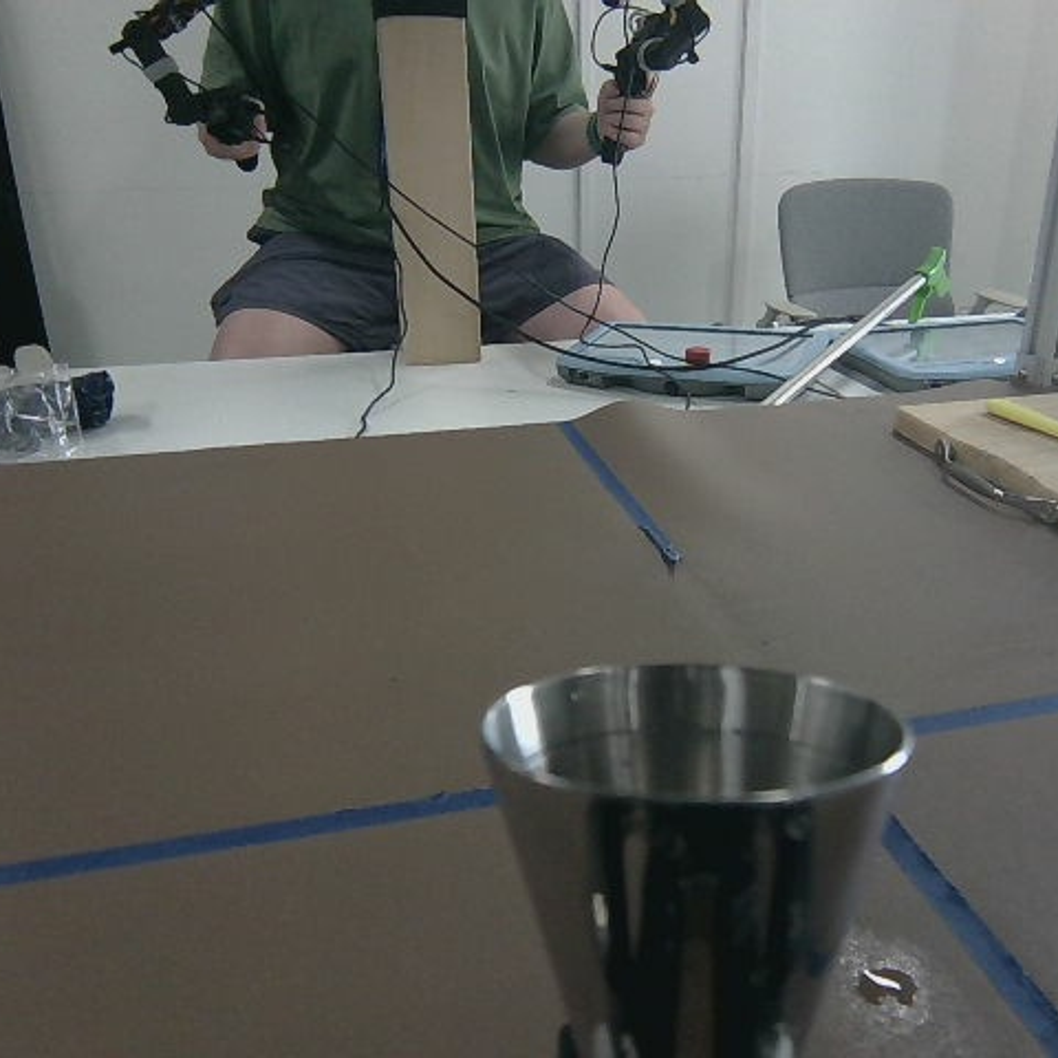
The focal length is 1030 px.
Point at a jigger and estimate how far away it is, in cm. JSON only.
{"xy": [695, 810], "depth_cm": 15.3}
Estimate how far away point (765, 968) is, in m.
0.163
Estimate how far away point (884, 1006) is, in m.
0.261
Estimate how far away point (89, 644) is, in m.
0.430
